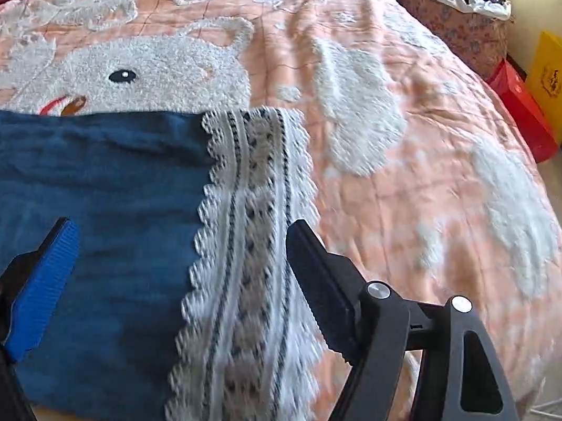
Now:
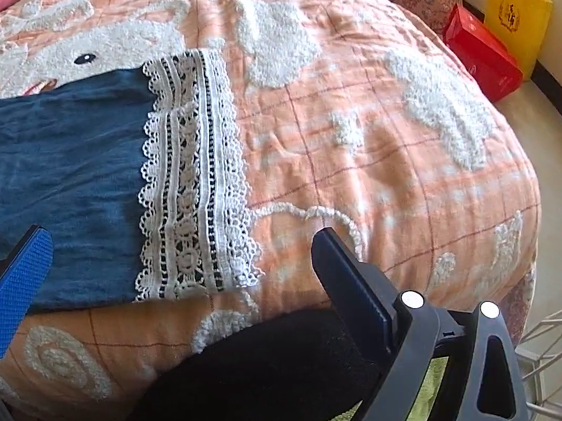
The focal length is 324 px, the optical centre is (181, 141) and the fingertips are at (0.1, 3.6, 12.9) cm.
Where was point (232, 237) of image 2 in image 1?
[299, 392]
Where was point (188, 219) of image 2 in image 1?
[248, 359]
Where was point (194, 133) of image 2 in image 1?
[267, 237]
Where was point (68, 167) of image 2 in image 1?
[90, 238]
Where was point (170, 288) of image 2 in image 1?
out of view
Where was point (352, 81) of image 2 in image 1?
[440, 177]
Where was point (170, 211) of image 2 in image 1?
[222, 338]
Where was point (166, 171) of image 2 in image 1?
[223, 281]
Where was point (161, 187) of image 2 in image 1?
[214, 302]
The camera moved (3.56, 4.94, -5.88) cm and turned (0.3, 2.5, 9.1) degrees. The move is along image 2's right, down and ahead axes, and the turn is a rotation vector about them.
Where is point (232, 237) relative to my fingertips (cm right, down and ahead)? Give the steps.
In image 1: (299, 392)
Lens distortion: too large to triangulate
Estimated depth ≈ 15.9 cm
Right of the camera ≈ 2.6 cm
Down from the camera ≈ 4.9 cm
Offset = (right, down, depth) − fingertips = (2.6, 4.9, 15.9) − (0.1, 3.6, 12.9) = (2.5, 1.3, 3.0) cm
Is that point where the fingertips would close? no
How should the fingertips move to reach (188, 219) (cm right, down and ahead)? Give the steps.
In image 1: (248, 359)
Lens distortion: too large to triangulate
Estimated depth ≈ 17.5 cm
Right of the camera = (x − centre x) × depth / focal length = (188 − 181) × 17.5 / 324 = 0.4 cm
Down from the camera = (y − centre y) × depth / focal length = (219 − 141) × 17.5 / 324 = 4.2 cm
Offset = (right, down, depth) − fingertips = (0.4, 4.2, 17.5) − (0.1, 3.6, 12.9) = (0.3, 0.6, 4.6) cm
Is that point where the fingertips would close? no
